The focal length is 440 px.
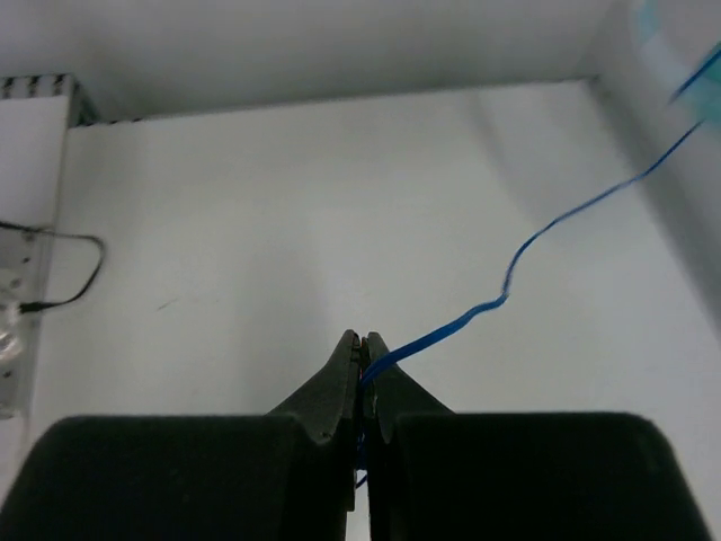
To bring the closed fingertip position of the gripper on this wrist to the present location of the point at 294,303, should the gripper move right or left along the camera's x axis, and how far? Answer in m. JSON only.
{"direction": "left", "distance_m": 0.072}

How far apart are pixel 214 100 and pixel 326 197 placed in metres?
0.29

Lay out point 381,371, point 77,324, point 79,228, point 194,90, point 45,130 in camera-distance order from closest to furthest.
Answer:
point 381,371 < point 77,324 < point 79,228 < point 45,130 < point 194,90

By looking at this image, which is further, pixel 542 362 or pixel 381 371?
pixel 542 362

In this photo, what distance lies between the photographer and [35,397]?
0.40m

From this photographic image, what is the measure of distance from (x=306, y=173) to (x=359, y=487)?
47.6 cm

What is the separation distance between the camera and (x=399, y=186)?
1.743ft

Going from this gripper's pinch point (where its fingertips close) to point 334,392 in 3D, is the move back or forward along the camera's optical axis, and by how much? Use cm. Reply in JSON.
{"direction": "back", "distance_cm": 5.7}

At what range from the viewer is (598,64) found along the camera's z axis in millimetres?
691

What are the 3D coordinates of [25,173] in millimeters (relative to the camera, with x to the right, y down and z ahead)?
(-387, -114, 497)

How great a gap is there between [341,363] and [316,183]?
43.7 centimetres

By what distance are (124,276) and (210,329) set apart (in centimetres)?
11.1

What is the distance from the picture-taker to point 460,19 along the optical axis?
0.63 meters

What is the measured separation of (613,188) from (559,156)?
0.256ft

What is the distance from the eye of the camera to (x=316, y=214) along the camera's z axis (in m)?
0.51

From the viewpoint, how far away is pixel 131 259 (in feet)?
1.53

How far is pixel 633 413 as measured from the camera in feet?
1.41

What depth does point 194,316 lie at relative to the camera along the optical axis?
17.48 inches

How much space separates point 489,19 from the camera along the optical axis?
0.64 meters

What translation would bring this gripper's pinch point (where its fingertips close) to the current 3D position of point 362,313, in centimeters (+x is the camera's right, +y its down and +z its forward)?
(-0.2, 1.8, 30.8)

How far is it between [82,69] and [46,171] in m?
0.18

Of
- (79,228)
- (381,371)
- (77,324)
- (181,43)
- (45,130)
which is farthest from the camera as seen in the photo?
(181,43)

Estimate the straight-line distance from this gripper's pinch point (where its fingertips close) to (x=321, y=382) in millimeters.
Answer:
51

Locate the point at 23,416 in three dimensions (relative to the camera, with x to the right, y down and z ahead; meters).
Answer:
(-0.304, 0.127, 0.389)

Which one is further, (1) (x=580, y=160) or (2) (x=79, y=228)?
(1) (x=580, y=160)

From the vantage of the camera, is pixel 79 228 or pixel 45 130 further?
pixel 45 130

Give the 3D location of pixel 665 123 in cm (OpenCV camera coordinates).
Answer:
(40.4, -20.3, 59.2)
